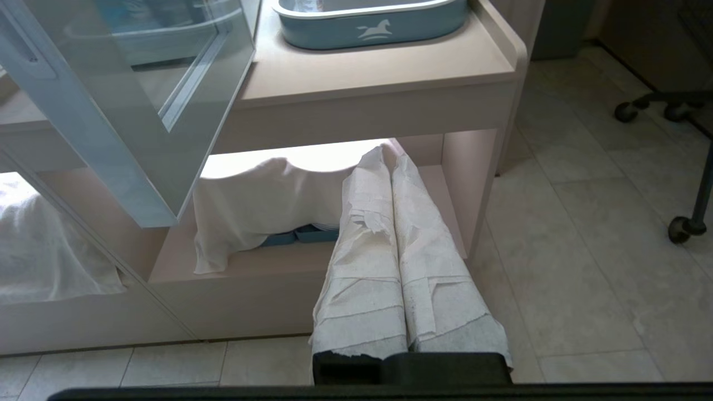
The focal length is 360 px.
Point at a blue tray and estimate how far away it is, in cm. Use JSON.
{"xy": [373, 21], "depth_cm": 58.1}
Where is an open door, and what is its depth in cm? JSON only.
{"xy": [111, 111], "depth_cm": 26.5}
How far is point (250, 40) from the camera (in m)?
0.58
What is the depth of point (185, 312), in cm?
103.6
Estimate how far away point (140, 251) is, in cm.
90.7
